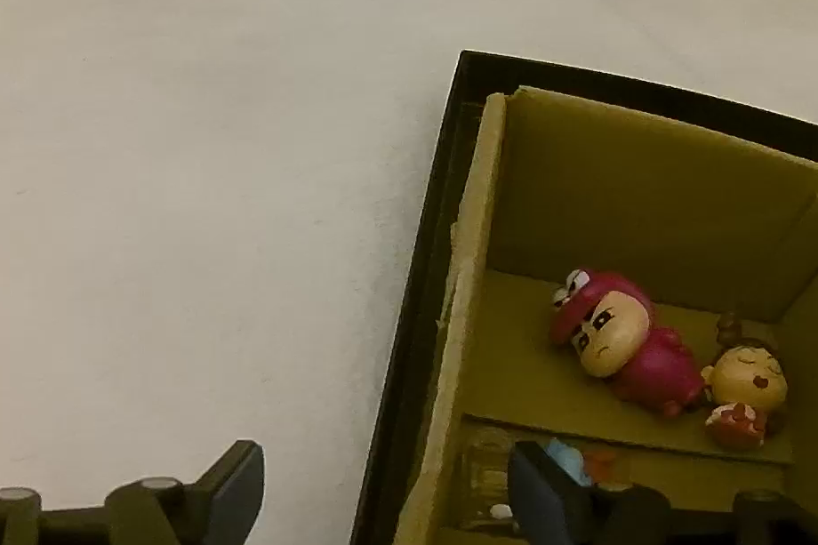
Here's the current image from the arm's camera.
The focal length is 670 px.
Input: Is the pink figurine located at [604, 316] narrow enough to fit in a gripper that opens to 2 centimeters? (yes/no)
Output: No
Input: Toward which side of the frame must the pink figurine be moved to get to the brown-haired doll? Say left or right.
Output: Right
Input: Picture-wise, is the cardboard box located at [717, 223] up or down from the brown-haired doll?
Output: Up
Input: Looking from the cardboard box located at [717, 223] in the image, is the pink figurine up or down?
Output: Down
